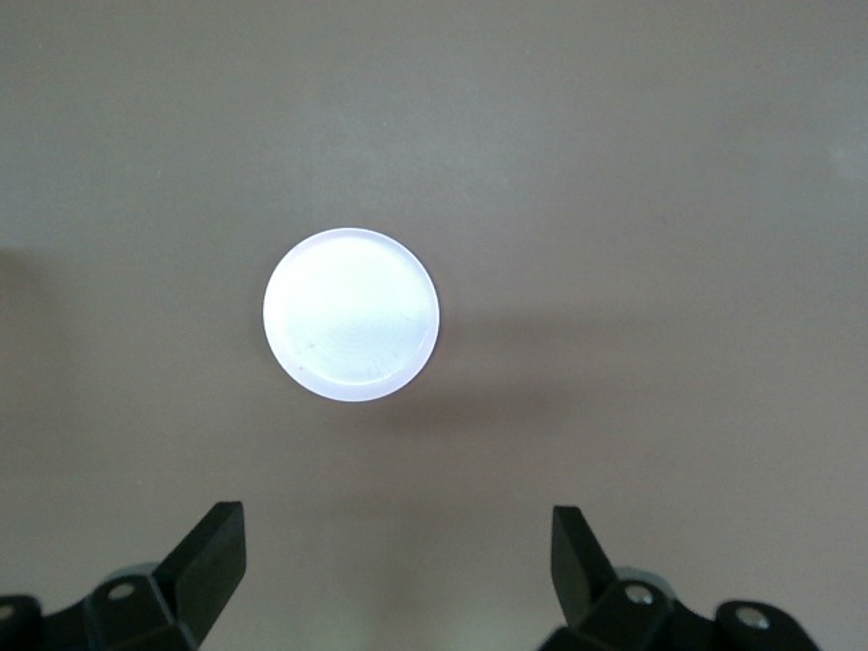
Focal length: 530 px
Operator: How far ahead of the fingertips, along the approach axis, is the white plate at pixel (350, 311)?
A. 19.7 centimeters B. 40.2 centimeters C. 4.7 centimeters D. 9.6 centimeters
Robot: B
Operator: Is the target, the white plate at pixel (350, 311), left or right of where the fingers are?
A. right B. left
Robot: B
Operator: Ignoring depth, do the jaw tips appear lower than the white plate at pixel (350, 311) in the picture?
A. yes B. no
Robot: A
